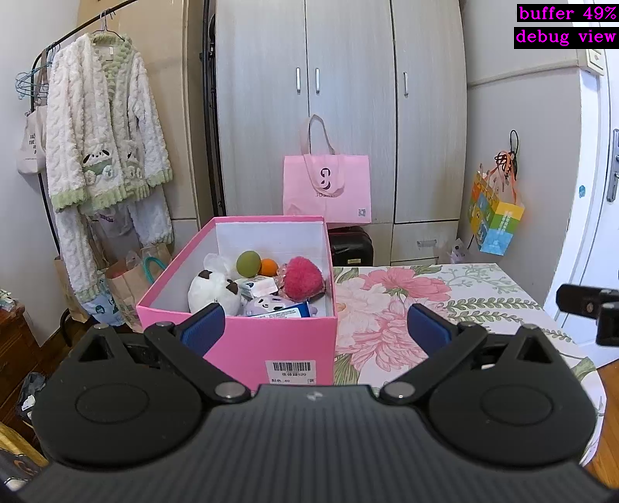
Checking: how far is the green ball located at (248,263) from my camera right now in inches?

17.7 in

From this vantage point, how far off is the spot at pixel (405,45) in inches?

36.3 in

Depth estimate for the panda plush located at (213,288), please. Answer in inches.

14.1 in

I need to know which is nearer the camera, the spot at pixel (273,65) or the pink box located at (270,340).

The pink box located at (270,340)

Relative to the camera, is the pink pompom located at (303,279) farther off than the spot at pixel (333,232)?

No

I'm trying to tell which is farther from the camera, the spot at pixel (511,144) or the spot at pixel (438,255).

The spot at pixel (438,255)

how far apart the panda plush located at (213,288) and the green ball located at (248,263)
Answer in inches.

3.9 in

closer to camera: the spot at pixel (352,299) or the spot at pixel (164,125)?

The spot at pixel (352,299)

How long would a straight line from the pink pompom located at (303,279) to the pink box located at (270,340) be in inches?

6.5 in

